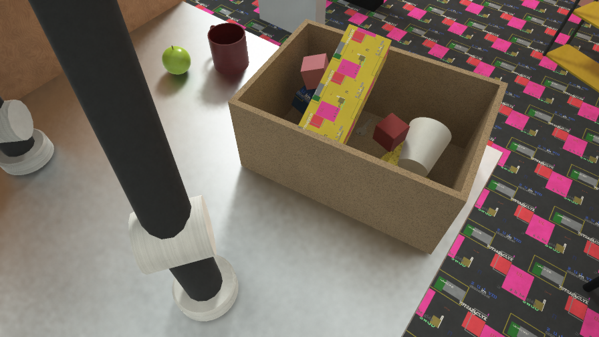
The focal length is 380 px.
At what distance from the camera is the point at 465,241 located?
1475 mm

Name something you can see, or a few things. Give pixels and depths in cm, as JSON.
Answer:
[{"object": "box", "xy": [346, 84], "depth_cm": 58.6}, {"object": "cube", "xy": [313, 69], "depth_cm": 69.0}, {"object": "mug", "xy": [228, 53], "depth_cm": 85.5}, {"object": "cup", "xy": [423, 145], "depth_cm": 61.7}]

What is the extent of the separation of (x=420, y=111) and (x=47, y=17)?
64.0cm

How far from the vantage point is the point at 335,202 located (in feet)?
2.20

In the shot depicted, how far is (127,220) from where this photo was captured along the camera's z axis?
677 millimetres

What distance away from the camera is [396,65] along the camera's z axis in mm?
704

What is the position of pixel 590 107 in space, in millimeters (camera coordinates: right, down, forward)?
(1435, -298, 1892)

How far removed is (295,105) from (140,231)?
0.42m

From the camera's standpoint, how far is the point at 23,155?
0.72 meters

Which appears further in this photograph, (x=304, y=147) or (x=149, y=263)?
(x=304, y=147)

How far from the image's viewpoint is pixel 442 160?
0.75 meters

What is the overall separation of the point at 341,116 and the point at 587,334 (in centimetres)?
129.9

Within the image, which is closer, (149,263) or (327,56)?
(149,263)

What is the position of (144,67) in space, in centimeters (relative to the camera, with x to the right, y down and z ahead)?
(-37.0, -24.1, 91.8)

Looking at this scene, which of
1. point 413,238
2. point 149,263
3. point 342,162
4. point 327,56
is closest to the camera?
point 149,263

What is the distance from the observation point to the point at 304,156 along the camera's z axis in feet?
2.02

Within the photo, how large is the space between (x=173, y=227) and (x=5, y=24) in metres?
0.68

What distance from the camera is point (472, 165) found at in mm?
536
